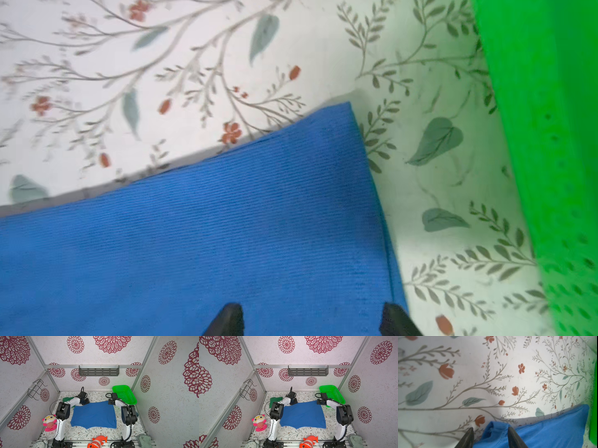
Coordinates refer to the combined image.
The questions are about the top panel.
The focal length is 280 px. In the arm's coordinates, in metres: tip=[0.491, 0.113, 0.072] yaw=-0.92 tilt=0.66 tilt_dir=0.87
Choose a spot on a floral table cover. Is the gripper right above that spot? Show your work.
Floral table cover: at (175, 26)
Spot straight below the gripper: (326, 281)
Gap right in the picture: about -0.097 m
Gap up in the picture: about 0.145 m
Picture right, in the arm's axes = (cos(yaw), sin(yaw)) = (cos(-0.92), sin(-0.92)) = (0.606, -0.796)
Picture up, in the arm's axes = (-sin(yaw), cos(yaw)) = (0.796, 0.606)
Move = gap right * picture right + gap up * picture up = -0.097 * (0.606, -0.796) + 0.145 * (0.796, 0.606) = (0.057, 0.165) m
Target = tip + move = (0.491, 0.113) + (0.057, 0.165) = (0.548, 0.278) m
Distance to move = sqrt(0.057^2 + 0.165^2) = 0.175 m
Lined up (within 0.02 m)? 0.175 >= 0.02, so no
